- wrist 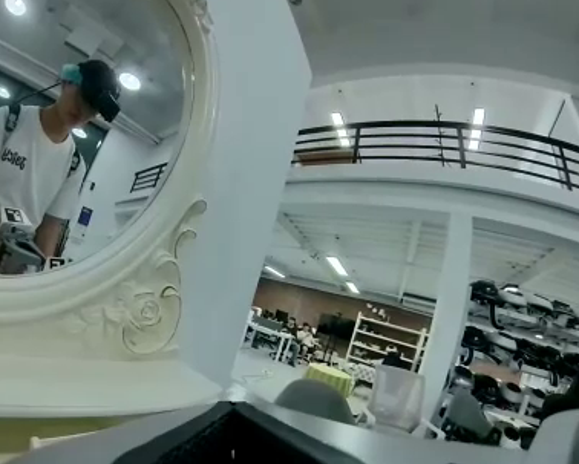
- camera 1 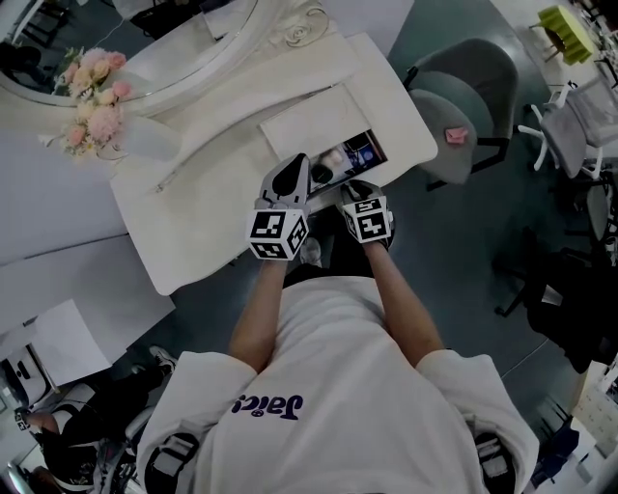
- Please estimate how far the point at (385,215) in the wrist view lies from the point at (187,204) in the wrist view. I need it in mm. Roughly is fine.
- 2624mm
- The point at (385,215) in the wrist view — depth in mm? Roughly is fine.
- 2685mm
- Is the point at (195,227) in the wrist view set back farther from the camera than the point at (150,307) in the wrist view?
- yes
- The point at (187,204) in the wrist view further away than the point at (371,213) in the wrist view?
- no
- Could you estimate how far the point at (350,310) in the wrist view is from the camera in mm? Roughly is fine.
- 5383mm
